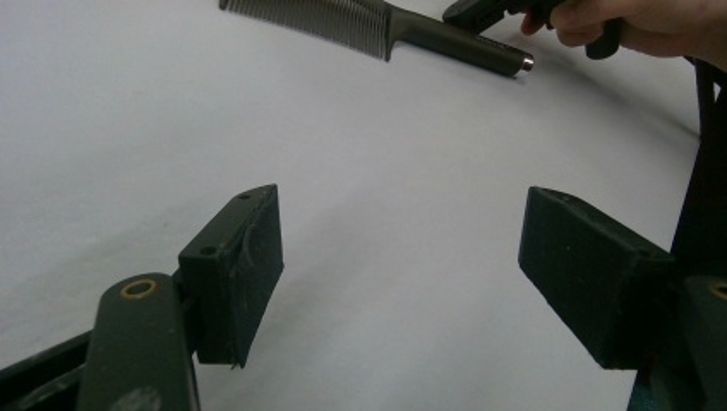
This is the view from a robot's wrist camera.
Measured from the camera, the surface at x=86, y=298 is 11.7 centimeters away.
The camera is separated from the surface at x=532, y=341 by 16.8 centimeters.
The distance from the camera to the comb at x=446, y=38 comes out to 25.5 centimeters.
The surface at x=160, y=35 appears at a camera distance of 18.5 centimeters.
